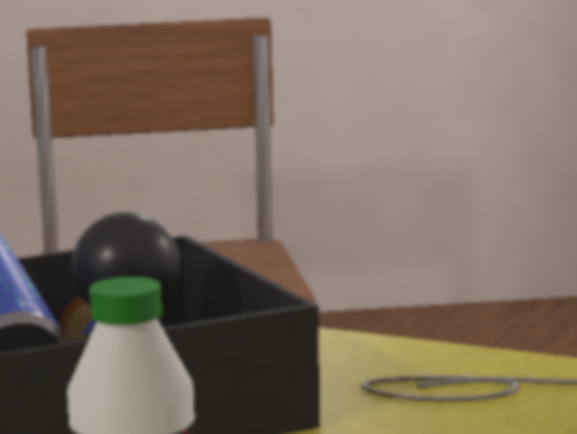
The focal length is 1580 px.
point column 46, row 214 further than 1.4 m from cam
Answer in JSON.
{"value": true}
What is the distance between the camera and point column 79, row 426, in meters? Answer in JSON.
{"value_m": 0.675}
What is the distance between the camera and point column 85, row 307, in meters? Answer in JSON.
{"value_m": 1.009}
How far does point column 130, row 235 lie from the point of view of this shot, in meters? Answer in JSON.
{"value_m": 0.940}
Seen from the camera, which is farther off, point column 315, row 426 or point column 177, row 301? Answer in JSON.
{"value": "point column 177, row 301"}
